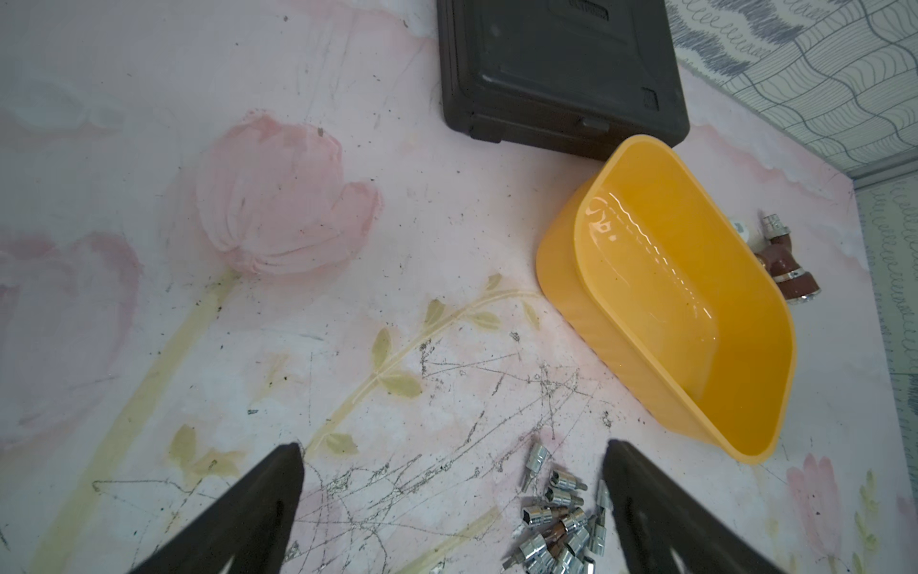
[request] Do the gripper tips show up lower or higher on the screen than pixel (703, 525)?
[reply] Higher
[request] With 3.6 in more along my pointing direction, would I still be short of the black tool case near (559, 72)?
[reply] Yep
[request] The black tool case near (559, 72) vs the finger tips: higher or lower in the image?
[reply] Higher
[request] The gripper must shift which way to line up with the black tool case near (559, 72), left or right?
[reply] right
